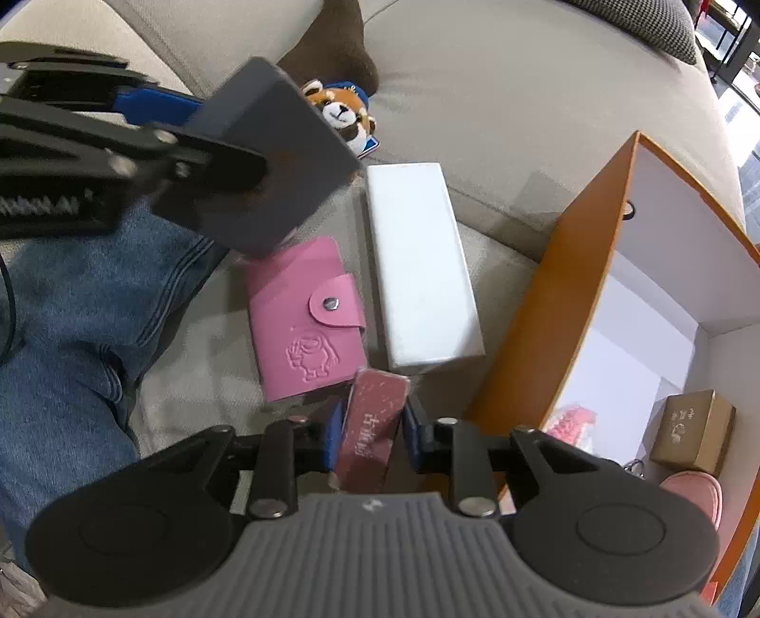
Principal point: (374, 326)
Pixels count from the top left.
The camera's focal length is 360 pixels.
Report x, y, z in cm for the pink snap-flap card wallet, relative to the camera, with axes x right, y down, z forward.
[-4.6, 0.2, 23.3]
